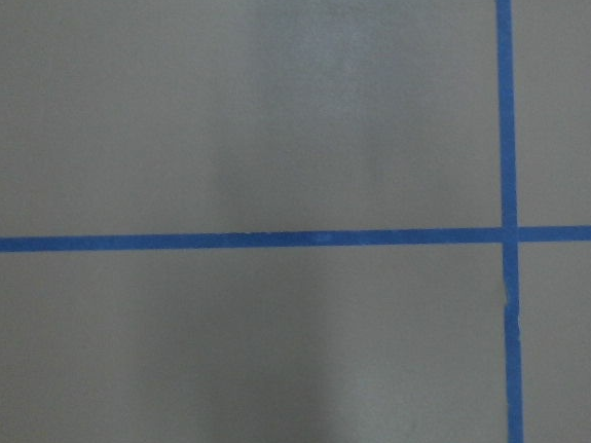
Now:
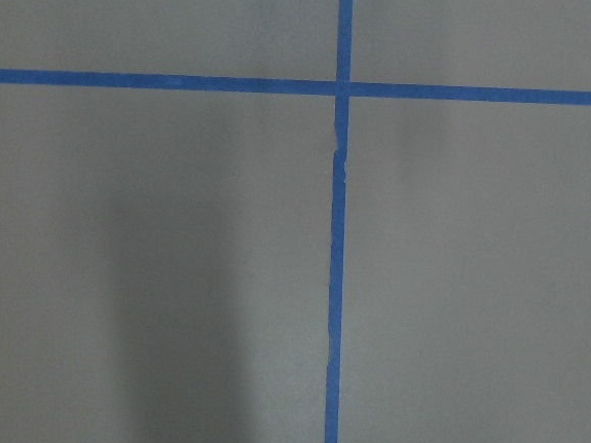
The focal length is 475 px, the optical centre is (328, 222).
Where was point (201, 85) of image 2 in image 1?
[354, 240]
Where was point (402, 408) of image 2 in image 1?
out of view
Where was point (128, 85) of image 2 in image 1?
[276, 244]
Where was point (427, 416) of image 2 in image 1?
out of view
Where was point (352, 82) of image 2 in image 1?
[519, 227]
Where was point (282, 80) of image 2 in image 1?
[441, 229]
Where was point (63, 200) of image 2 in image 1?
[207, 373]
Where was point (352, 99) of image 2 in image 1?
[520, 244]
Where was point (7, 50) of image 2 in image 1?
[149, 215]
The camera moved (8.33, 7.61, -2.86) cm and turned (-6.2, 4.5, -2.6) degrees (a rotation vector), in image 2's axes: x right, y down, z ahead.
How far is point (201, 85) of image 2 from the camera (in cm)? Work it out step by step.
In image 1: (354, 240)
Lens distortion: small
With the camera's turn undone = (354, 240) rotated by (6.2, -4.5, 2.6) degrees = (317, 189)
Shift in x = 317 - 201 = 116 px
Pixels from centre = 317 - 328 = -11 px
Depth = (focal length * move right - pixels from centre * move ahead) / shift = (475 * 8.33 - (-11) * (-2.86)) / 116 = (3956.75 - 31.46) / 116 = 3925.29 / 116 = 33.8 cm
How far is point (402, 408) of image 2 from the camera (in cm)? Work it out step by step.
In image 1: out of view, so can't triangulate
Estimated depth ≈ 36.4 cm
